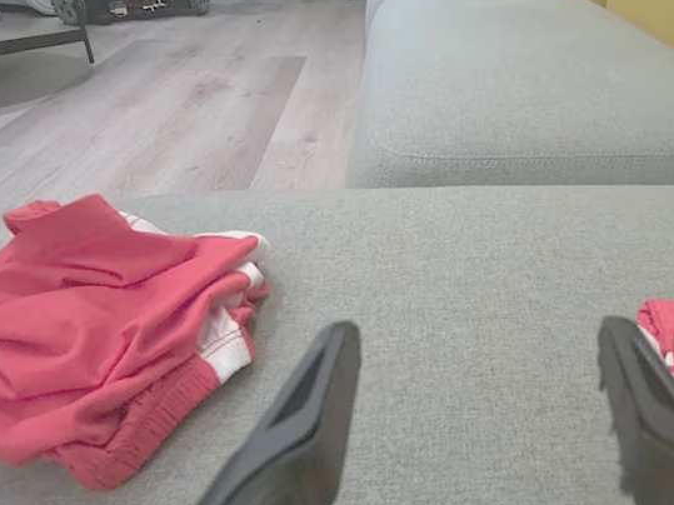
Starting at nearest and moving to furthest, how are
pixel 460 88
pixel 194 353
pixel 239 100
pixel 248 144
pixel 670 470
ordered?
pixel 670 470 → pixel 194 353 → pixel 460 88 → pixel 248 144 → pixel 239 100

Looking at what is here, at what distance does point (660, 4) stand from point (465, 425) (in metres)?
1.218

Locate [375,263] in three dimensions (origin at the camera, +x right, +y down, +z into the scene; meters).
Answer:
(0.025, 0.007, 0.386)

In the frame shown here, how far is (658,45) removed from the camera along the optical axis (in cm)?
96.4

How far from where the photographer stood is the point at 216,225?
1.541 feet

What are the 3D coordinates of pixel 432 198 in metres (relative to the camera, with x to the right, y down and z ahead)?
(0.076, -0.043, 0.483)

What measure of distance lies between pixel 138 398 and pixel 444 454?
0.129 meters

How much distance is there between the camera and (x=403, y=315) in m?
0.334

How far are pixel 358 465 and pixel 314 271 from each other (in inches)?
6.11

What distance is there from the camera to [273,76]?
2.176 meters

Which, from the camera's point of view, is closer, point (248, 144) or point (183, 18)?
point (248, 144)

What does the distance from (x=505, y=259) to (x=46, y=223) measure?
0.242 m

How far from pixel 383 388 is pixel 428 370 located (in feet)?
0.078

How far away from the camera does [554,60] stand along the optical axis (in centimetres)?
83.2

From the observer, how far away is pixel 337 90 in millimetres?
2027

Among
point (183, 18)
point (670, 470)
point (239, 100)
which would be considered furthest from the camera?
point (183, 18)

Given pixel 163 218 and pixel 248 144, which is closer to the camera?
pixel 163 218

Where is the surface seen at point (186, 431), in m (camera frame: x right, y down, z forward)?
(-0.064, 0.079, 0.284)

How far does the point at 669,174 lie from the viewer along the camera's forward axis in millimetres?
625

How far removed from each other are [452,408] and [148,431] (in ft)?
0.417

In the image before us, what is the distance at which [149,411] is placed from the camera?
270 millimetres

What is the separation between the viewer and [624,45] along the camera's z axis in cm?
92.2
